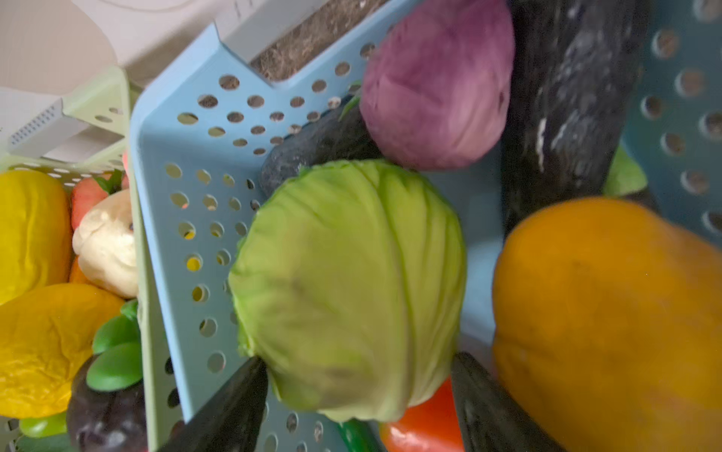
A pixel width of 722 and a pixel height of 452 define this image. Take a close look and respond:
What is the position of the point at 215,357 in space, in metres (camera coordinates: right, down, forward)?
(-0.066, 0.057, 0.114)

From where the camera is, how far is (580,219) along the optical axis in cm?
7.0

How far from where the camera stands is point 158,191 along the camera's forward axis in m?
0.117

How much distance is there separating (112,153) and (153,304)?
148mm

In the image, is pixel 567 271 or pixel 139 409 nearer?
pixel 567 271

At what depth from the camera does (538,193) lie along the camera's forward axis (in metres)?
0.097

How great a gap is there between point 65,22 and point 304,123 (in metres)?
0.172

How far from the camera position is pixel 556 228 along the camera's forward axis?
7.3 centimetres

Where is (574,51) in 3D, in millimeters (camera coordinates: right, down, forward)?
(70, -53, 82)

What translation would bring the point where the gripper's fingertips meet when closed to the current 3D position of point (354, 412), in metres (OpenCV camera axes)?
(-0.001, 0.006, -0.013)

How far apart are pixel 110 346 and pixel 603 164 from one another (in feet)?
0.731

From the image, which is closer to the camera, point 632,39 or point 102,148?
point 632,39

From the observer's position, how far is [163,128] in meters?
0.121

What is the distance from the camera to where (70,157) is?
0.192 metres

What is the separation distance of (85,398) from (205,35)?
0.157m

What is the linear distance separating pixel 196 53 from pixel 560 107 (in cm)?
13.9

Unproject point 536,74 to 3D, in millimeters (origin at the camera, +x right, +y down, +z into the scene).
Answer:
(62, -49, 89)

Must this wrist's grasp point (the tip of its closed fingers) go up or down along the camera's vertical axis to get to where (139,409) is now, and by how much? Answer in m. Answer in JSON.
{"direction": "down", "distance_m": 0.029}

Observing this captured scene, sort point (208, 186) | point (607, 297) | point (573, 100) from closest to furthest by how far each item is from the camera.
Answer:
point (607, 297)
point (573, 100)
point (208, 186)

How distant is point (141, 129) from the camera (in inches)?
4.56

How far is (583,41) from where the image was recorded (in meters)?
0.081

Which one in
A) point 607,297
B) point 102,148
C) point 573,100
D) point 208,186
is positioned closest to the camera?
point 607,297

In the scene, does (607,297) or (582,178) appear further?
(582,178)

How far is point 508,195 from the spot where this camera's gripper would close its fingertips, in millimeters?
91

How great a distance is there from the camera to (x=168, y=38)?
7.43 inches

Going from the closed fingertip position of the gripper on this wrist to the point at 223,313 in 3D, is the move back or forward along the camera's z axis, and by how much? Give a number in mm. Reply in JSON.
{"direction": "forward", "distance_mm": 29}

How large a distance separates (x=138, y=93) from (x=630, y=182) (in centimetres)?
22.4
